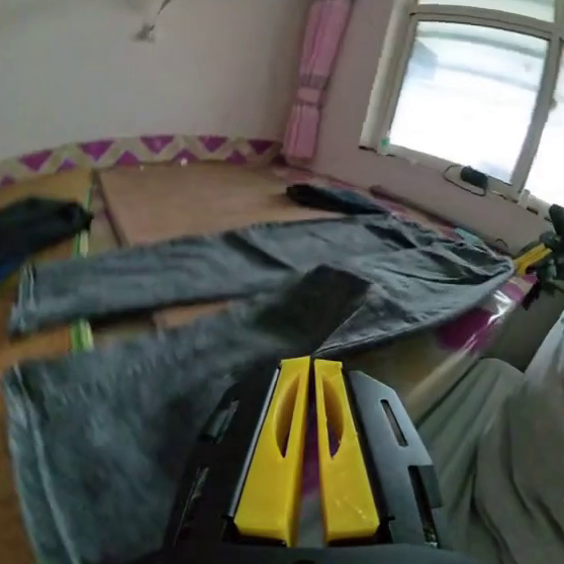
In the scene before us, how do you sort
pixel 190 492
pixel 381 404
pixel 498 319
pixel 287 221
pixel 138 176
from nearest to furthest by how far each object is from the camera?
pixel 190 492, pixel 381 404, pixel 498 319, pixel 287 221, pixel 138 176

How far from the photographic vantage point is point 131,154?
170.9 centimetres

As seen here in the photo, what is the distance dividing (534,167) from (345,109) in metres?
1.266

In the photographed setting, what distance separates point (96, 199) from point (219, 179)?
22.39 inches

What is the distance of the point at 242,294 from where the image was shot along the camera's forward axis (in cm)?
38.1

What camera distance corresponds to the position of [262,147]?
2.220 metres

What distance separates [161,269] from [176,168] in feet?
4.447

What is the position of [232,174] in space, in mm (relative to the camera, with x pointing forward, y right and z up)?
(1457, -255, 561)

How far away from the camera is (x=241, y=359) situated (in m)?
0.255

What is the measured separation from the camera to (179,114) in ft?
5.821

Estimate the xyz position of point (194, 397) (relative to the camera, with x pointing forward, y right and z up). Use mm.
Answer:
(214, -73, -90)

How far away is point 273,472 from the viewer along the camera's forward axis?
0.064 metres

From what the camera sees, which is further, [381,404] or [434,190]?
[434,190]

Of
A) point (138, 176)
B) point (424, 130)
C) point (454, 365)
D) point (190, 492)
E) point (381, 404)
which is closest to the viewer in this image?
point (190, 492)

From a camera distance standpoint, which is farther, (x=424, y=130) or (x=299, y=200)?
(x=424, y=130)

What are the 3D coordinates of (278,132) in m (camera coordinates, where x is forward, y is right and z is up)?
(2.233, -0.052, 1.222)

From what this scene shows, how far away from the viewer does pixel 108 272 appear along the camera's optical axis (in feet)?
1.235

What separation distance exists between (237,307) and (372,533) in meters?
0.298

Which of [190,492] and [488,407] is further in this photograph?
[488,407]

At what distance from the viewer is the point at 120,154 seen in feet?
5.467

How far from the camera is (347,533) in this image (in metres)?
0.046

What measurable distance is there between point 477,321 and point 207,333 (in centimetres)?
44.0

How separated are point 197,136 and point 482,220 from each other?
187.9 centimetres
